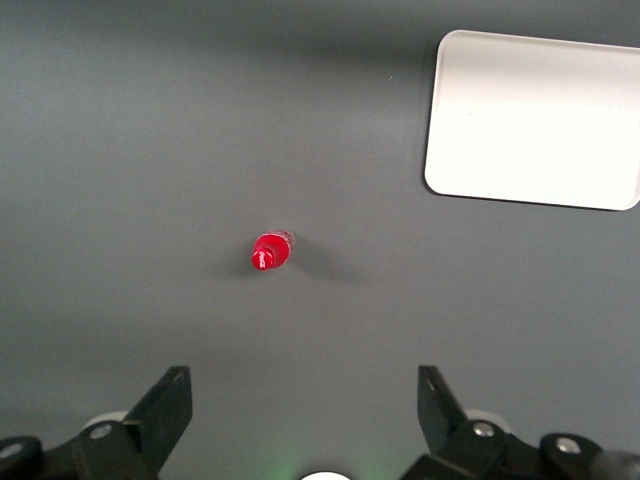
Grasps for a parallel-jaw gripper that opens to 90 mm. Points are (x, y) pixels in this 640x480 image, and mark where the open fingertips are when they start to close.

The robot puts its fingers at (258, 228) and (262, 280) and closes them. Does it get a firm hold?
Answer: Yes

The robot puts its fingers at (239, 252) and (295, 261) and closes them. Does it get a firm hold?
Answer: Yes

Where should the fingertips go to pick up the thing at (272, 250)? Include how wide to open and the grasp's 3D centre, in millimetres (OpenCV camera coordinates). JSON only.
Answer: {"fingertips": [[269, 231], [271, 278]], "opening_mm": 66, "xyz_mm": [-75, 20, 539]}

